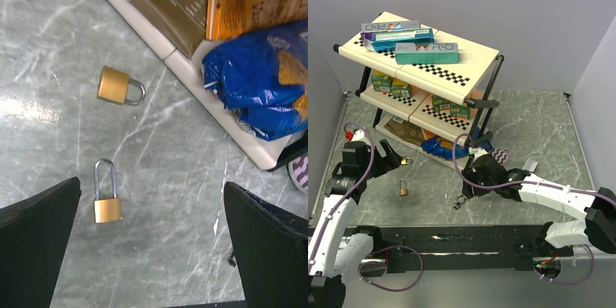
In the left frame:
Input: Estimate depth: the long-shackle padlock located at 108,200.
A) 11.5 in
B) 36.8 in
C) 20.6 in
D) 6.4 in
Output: A) 11.5 in
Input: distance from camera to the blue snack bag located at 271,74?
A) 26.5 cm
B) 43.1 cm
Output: A) 26.5 cm
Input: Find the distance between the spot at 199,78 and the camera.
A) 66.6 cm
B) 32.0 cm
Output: B) 32.0 cm
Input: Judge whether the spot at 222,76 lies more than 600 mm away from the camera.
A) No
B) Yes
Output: A) No
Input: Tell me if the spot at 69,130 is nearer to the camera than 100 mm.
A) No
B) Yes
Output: A) No
